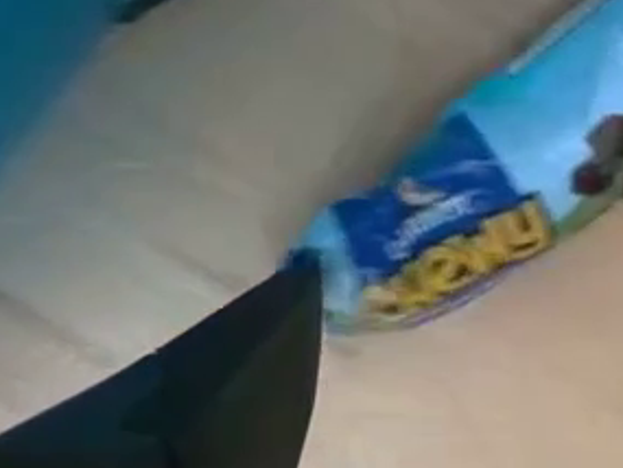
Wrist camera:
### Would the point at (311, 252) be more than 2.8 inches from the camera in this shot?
yes

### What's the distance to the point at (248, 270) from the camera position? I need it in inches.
Approximately 5.3 inches.

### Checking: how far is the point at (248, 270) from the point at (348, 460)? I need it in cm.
It comes to 4.5 centimetres.

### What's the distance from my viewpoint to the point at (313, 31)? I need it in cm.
The point at (313, 31) sits about 11.9 centimetres away.

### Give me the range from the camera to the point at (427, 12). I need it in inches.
Looks like 4.5 inches.

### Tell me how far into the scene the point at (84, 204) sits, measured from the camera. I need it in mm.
Depth: 135 millimetres.

